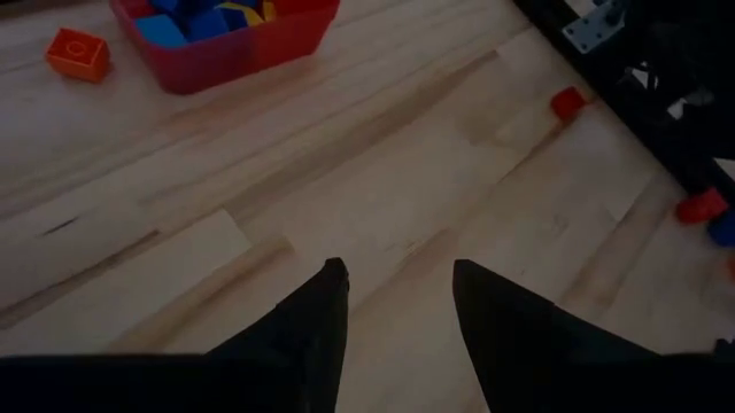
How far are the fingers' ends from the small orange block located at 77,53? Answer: About 0.348 m straight-line.
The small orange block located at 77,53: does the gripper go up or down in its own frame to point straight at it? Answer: It's up in the gripper's frame.
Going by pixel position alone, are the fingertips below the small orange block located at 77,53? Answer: Yes.
